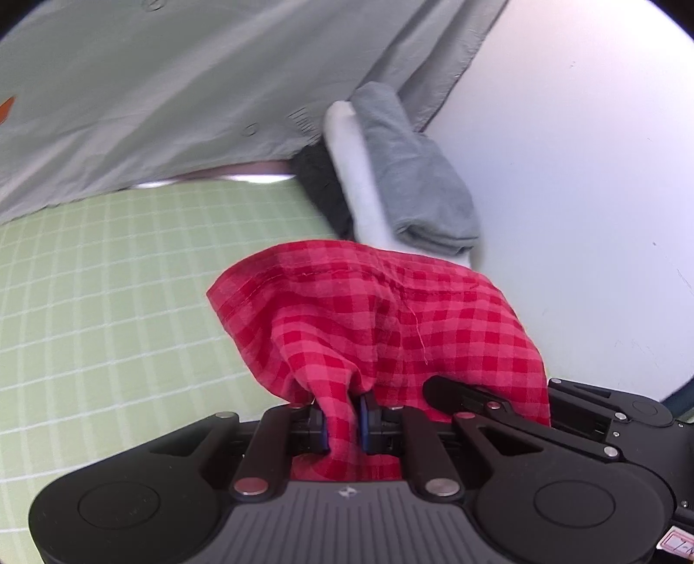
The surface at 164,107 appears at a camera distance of 353 mm.
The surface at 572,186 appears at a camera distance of 399 mm.
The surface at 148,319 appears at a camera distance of 307 mm.
